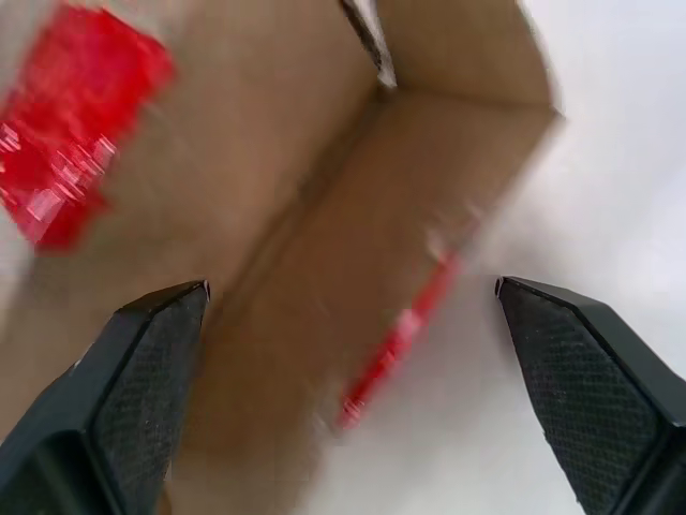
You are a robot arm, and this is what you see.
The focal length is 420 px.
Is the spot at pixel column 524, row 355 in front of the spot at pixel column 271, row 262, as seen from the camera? yes
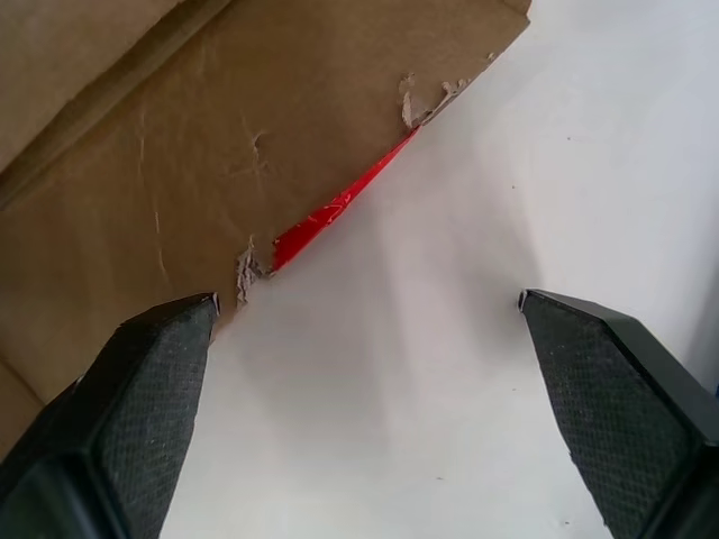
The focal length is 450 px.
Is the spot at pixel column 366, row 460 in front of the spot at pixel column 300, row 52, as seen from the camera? no
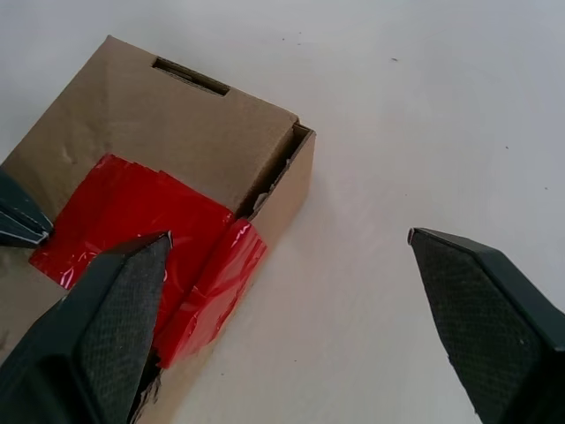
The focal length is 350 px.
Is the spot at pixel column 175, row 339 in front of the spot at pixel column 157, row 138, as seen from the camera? yes
